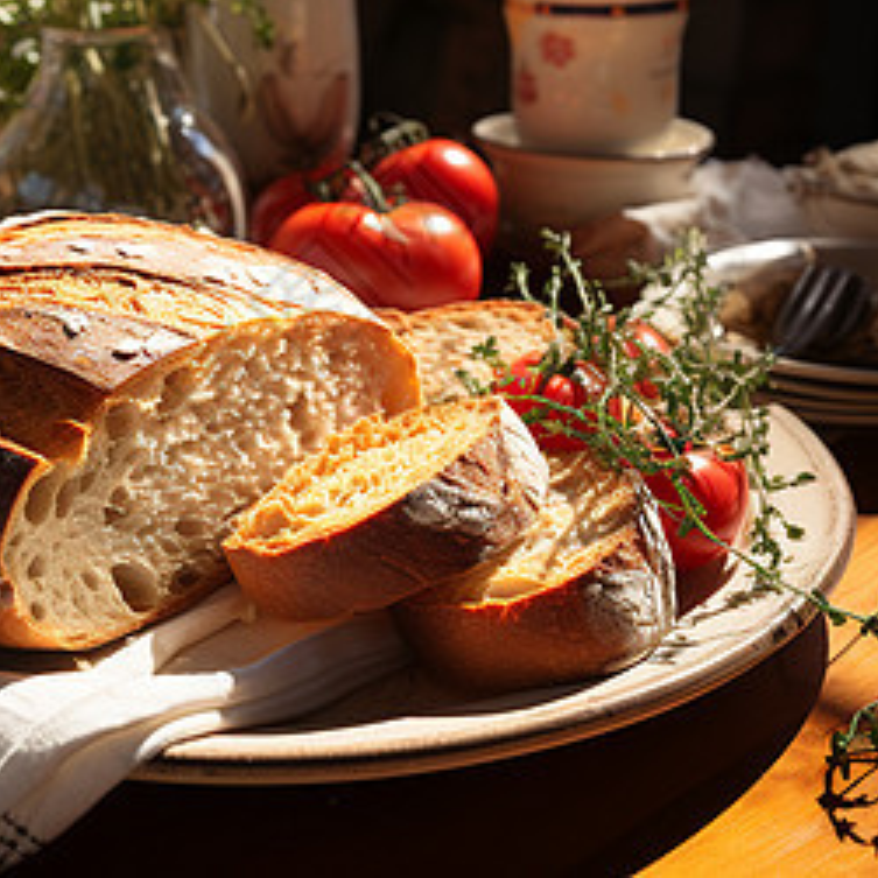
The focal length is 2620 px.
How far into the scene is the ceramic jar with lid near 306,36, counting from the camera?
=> About 1085mm
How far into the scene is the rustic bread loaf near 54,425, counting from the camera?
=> About 705mm
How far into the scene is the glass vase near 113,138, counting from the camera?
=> About 972mm
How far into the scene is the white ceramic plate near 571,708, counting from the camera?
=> About 679mm
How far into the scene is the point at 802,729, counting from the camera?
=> About 730mm
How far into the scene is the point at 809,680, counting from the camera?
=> About 748mm
